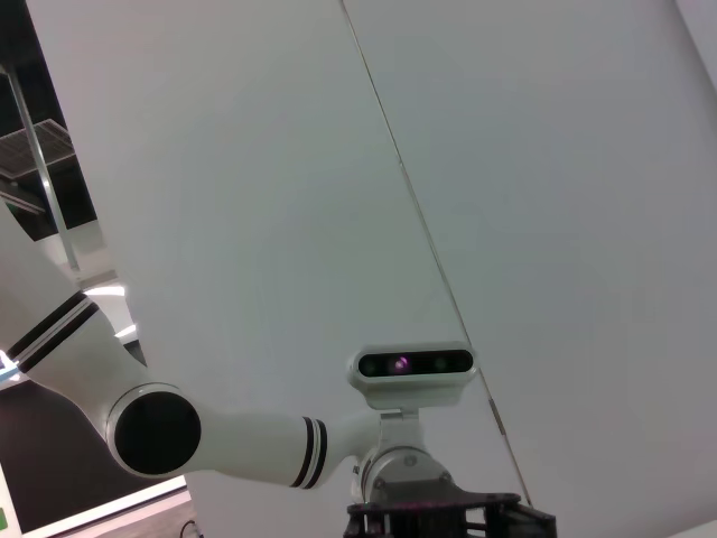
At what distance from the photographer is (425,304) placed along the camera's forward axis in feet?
2.824

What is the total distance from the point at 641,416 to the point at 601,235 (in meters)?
0.224

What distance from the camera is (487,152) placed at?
33.88 inches

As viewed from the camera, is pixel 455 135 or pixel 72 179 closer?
pixel 455 135

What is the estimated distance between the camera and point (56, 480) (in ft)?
11.983

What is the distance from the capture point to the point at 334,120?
34.53 inches

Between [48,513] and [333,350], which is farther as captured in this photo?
[48,513]

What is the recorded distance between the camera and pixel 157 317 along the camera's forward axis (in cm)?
89.5

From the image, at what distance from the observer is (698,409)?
821 millimetres

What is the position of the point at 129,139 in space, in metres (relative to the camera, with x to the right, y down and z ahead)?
(-0.312, -0.173, 0.901)

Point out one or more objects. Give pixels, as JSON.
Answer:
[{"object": "white arm segment", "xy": [214, 432]}]

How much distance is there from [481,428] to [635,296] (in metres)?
0.251

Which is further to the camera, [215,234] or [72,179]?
[72,179]

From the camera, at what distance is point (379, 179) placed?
87.1 cm

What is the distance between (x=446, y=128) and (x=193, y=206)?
1.131 ft

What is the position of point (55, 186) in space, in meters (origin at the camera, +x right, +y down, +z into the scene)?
(-1.874, -0.507, 4.130)

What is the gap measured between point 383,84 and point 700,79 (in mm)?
390

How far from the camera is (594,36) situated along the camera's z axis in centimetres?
85.4
